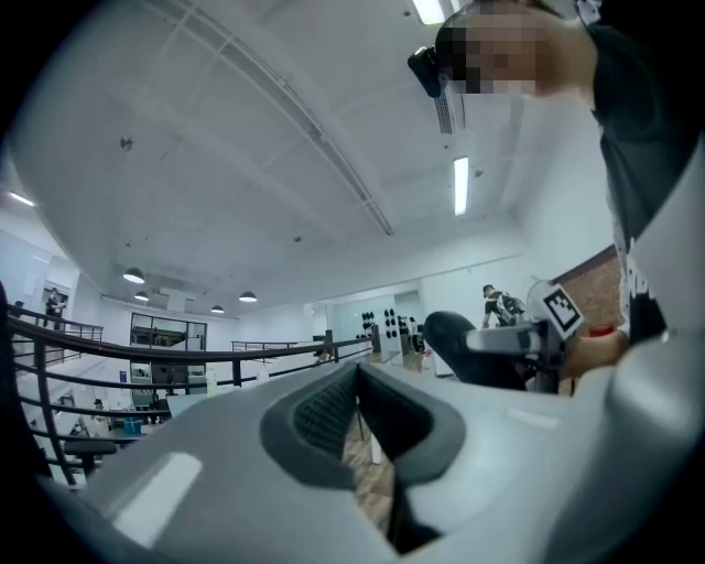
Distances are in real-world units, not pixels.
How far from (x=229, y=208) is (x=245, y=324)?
5.396 m

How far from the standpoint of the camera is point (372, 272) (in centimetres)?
426.9

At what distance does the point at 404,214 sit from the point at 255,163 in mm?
3205

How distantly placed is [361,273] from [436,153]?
10.298 ft

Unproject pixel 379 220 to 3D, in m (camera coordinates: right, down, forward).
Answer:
(0.491, -1.433, 3.684)

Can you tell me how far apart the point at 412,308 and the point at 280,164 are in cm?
599.5

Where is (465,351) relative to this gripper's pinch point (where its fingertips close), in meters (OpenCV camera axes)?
(0.118, 0.028, 0.058)

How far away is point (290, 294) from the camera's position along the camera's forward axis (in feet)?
17.305

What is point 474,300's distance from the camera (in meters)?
3.209

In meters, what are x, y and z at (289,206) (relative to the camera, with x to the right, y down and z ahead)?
(-1.408, -1.556, 3.067)

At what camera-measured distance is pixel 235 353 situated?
109.0 cm

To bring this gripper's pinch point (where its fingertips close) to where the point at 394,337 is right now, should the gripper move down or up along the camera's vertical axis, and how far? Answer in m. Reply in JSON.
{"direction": "down", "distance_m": 1.929}

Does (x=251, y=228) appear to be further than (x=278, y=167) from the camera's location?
Yes

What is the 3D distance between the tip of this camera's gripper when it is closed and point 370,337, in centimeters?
389.4

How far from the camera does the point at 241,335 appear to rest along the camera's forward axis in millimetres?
6445

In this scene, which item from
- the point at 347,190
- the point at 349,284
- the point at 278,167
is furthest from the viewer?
the point at 349,284

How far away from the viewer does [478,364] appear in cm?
15.8

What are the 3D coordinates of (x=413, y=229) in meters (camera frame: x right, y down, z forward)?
(1.403, -1.348, 3.987)

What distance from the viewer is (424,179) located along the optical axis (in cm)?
267.3

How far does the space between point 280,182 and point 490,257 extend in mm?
4568

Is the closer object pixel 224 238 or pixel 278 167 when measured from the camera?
pixel 278 167

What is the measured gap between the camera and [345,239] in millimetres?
4505

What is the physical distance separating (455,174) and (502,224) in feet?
7.792

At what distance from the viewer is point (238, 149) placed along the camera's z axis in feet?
5.766

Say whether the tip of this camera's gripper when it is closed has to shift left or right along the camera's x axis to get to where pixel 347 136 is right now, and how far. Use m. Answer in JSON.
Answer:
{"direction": "left", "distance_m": 0.156}

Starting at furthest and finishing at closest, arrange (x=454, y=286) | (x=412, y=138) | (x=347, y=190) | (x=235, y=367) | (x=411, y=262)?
(x=411, y=262) → (x=454, y=286) → (x=347, y=190) → (x=412, y=138) → (x=235, y=367)

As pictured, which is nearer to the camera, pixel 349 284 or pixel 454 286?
pixel 454 286
